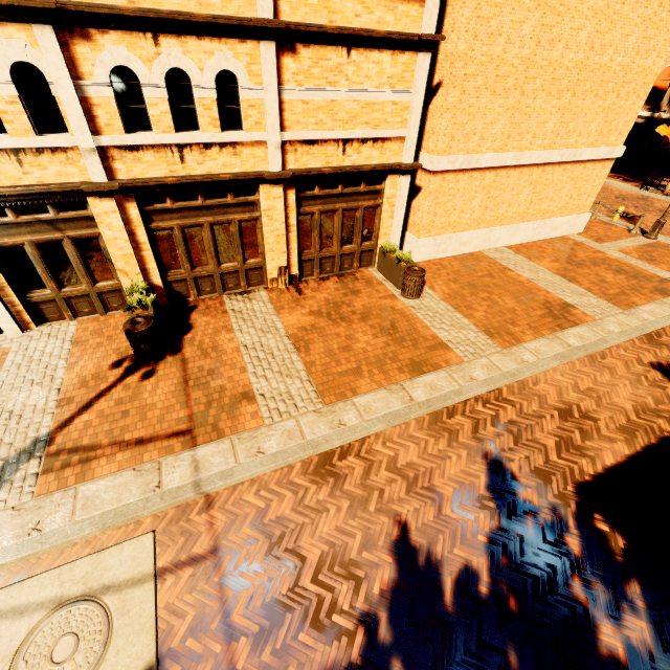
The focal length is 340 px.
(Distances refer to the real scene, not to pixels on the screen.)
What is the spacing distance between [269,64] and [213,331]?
20.4 feet

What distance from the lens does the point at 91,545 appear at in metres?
4.98

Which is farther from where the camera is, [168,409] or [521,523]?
[168,409]

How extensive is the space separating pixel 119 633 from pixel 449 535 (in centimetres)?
468

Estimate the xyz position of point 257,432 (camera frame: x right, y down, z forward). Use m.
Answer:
(-1.50, 1.88, 6.44)

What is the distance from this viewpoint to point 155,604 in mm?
4457

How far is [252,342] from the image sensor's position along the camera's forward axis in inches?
334

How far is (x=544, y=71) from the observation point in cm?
1013

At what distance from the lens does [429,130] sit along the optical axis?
10281 millimetres

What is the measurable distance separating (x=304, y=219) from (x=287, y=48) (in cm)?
391

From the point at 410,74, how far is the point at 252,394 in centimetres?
891

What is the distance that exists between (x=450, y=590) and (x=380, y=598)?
1.01 metres

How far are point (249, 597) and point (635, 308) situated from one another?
42.4ft

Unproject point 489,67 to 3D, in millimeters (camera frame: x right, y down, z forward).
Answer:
(4321, -7485, 9375)

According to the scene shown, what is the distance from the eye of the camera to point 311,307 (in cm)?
988

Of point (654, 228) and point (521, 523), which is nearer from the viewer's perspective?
point (521, 523)

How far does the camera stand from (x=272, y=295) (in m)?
10.3

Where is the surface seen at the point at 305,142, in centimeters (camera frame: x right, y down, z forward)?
(-76, -491, 856)

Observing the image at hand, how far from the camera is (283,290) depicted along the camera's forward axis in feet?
34.6

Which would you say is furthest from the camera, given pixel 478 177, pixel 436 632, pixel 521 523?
pixel 478 177

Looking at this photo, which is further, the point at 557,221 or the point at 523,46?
the point at 557,221

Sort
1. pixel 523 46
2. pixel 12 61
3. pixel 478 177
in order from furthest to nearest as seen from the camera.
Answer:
pixel 478 177 > pixel 523 46 > pixel 12 61

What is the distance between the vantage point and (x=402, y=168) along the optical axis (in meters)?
9.70
